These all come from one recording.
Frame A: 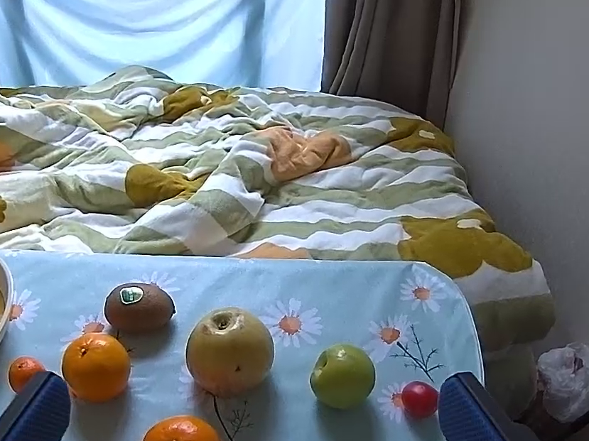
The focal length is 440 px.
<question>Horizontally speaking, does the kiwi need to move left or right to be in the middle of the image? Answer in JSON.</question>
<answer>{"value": "right"}</answer>
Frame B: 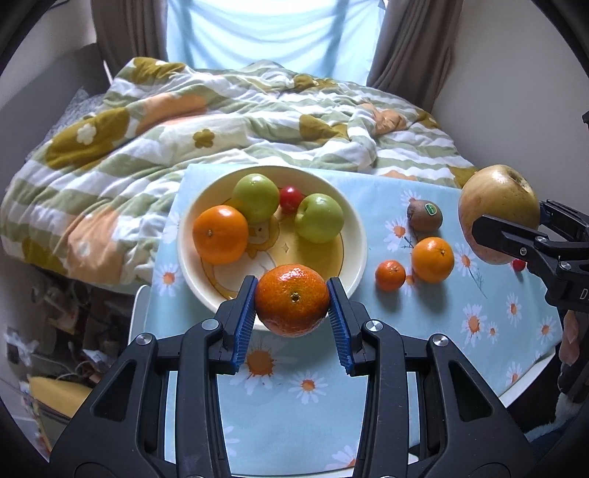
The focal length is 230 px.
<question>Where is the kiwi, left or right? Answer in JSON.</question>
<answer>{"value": "right"}</answer>
